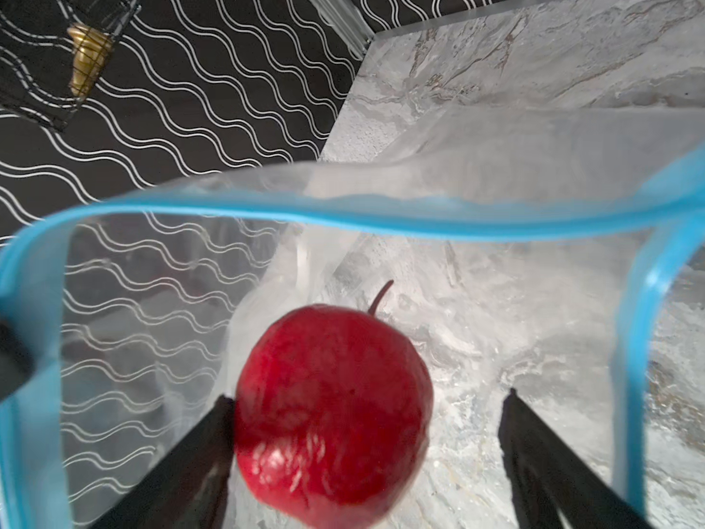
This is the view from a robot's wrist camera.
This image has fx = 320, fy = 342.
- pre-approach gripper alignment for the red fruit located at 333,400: Left 0.8 centimeters and up 1.7 centimeters.
